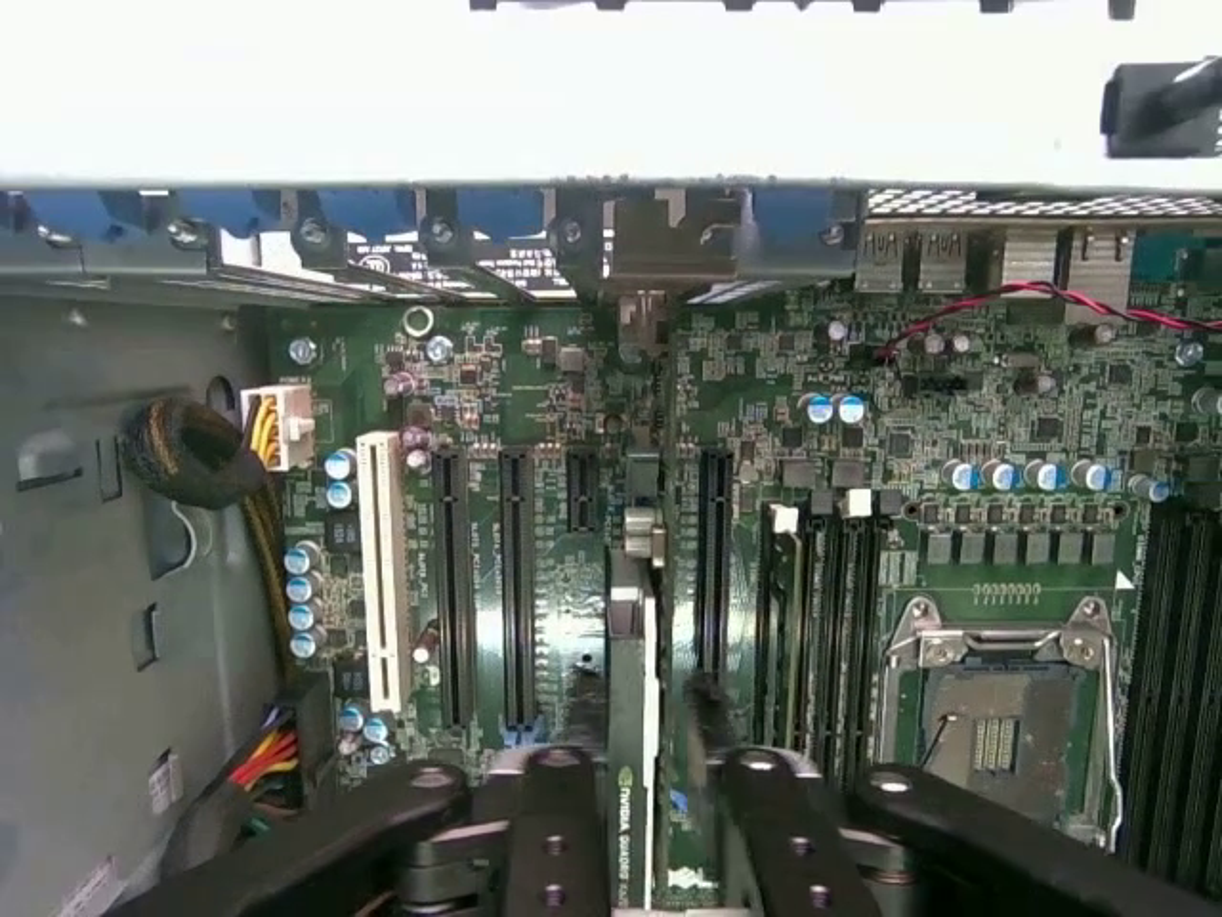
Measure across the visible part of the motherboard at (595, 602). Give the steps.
Real span ≈ 27.0 cm
Endpoints: (296, 616), (1146, 578)
Span in the image = √((1146 − 296)² + (616 − 578)²) = 851 px
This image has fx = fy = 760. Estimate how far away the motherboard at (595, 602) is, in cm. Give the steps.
Distance = focal length × real span ÷ span in the image = 760 × 27.0 ÷ 851 = 24.1 cm
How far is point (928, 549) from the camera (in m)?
0.232
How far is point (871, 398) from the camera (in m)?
0.230
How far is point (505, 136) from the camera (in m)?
0.076
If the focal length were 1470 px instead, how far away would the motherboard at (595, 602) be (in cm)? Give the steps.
Distance = focal length × real span ÷ span in the image = 1470 × 27.0 ÷ 851 = 46.6 cm
